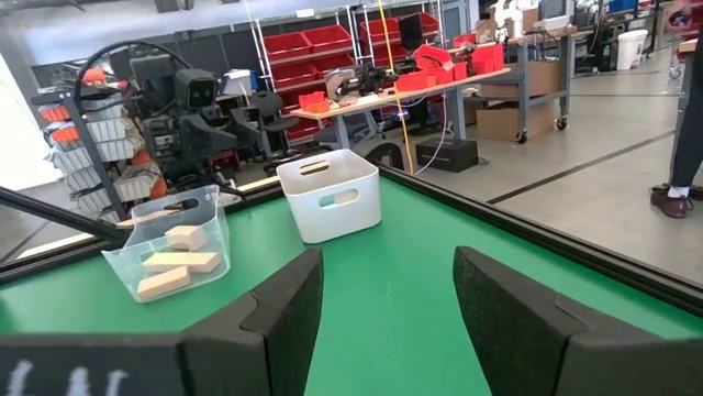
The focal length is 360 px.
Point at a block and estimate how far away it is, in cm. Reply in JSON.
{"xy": [169, 281], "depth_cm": 43.7}
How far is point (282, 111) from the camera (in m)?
3.915
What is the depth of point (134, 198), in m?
2.424
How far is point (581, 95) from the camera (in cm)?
463.3
